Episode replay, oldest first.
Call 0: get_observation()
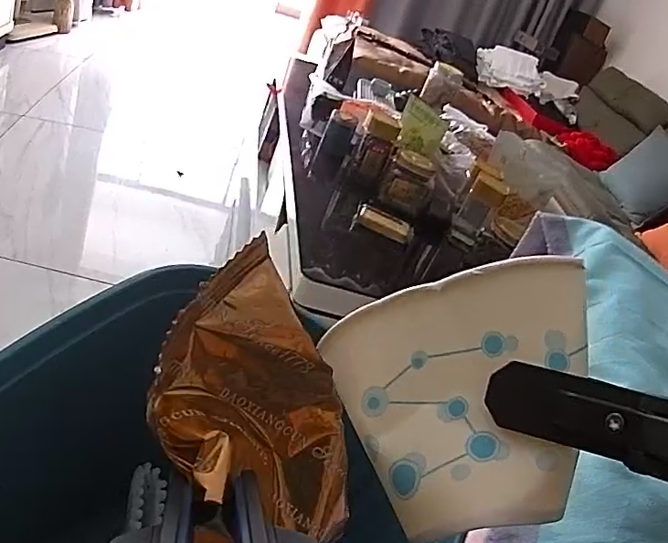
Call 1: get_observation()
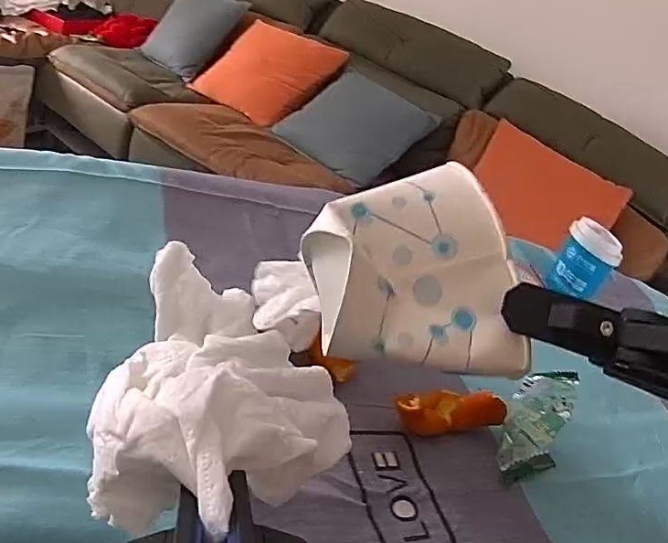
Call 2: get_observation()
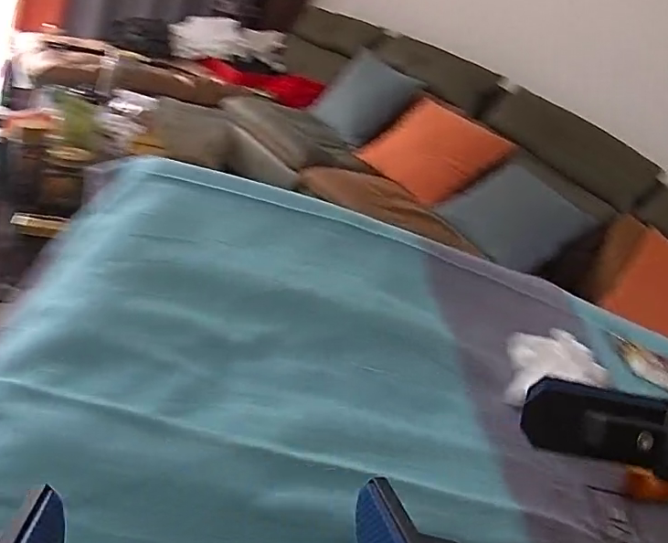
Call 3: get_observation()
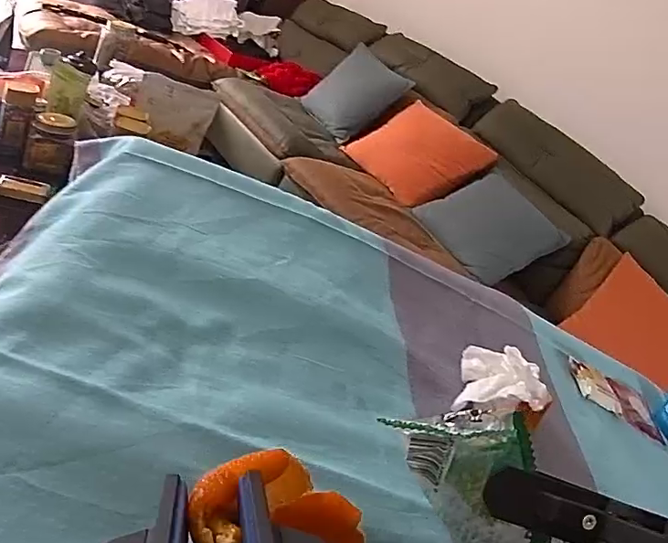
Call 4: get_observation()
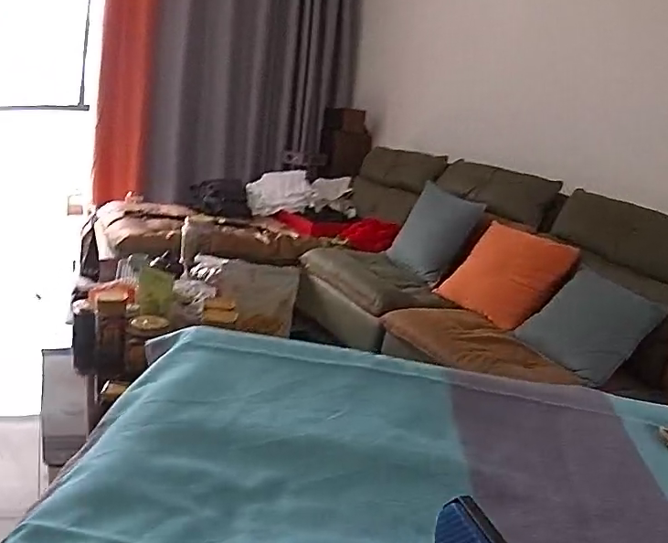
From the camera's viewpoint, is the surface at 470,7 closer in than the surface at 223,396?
no
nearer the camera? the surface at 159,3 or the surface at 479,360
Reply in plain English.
Looks like the surface at 479,360.
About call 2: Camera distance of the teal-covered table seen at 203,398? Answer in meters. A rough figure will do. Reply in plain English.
0.2 m.
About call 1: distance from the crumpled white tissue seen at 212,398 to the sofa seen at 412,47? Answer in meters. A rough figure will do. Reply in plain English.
My estimate is 1.9 m.
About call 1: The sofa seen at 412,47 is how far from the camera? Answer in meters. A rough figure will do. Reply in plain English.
Somewhere near 1.8 m.
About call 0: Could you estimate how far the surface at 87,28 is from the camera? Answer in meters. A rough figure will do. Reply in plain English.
The surface at 87,28 sits about 2.7 m away.
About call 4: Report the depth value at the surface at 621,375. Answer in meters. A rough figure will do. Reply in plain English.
Somewhere near 1.5 m.
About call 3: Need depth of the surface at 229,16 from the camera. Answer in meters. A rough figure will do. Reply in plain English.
Depth: 2.7 m.
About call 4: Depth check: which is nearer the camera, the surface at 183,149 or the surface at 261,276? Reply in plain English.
The surface at 261,276, by the look of it.
